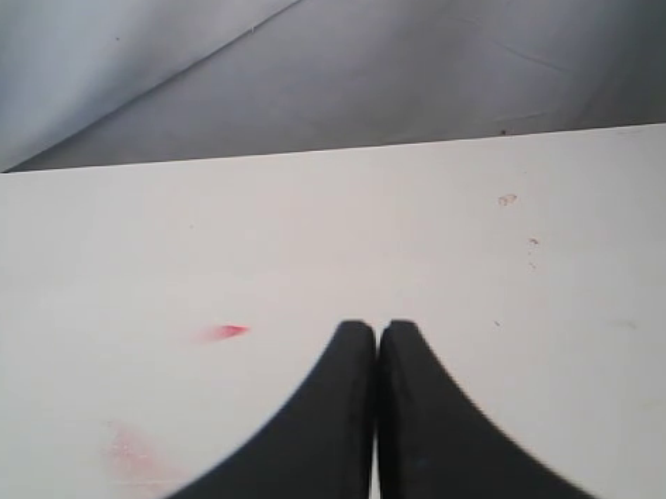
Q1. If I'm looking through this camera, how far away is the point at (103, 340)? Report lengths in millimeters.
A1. approx. 504 millimeters

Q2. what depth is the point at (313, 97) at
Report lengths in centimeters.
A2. approx. 104.2 centimeters

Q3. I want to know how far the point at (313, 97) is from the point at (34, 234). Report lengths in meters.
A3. approx. 0.505 meters

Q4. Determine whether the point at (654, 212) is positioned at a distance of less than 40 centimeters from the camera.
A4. no

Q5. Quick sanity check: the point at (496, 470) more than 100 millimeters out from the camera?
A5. no

